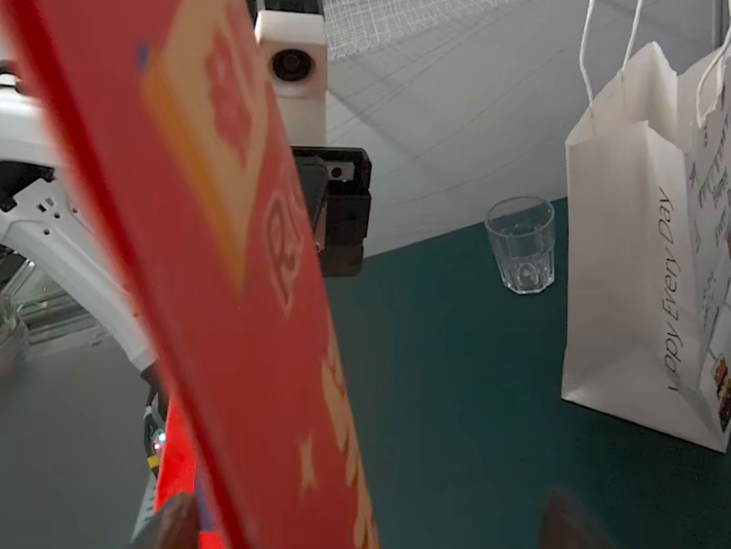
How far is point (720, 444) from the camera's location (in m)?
0.496

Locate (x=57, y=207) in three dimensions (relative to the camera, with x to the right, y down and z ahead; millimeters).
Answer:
(-281, -60, 499)

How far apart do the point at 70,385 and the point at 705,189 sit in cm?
81.5

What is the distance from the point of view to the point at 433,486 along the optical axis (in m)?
0.548

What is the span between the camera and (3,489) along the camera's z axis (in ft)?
2.259

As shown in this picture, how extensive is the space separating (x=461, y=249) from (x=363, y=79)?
0.892 feet

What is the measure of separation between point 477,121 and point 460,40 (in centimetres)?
11.4

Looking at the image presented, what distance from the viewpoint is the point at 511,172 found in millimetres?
841

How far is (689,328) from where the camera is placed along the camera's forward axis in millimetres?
450

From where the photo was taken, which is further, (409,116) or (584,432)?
(409,116)

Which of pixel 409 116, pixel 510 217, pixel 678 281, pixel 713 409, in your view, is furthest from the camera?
pixel 409 116

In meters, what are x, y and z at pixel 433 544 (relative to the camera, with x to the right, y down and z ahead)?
(0.059, 0.213, 0.507)

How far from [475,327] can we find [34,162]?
50.2 cm

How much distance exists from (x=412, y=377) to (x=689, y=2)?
1.998ft

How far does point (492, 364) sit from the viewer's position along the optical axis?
2.103 feet

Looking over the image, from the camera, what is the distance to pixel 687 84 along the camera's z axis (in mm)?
464

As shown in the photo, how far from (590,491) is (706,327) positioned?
0.537ft

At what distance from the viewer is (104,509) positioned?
2.064ft

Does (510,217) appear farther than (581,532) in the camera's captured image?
Yes

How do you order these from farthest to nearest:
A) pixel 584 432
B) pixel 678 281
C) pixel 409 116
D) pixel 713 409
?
pixel 409 116 → pixel 584 432 → pixel 713 409 → pixel 678 281

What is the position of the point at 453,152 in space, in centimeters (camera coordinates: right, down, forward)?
(13.4, -17.6, 82.1)

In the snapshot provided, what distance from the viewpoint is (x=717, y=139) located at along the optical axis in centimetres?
42.6

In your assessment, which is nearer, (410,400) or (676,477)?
(676,477)
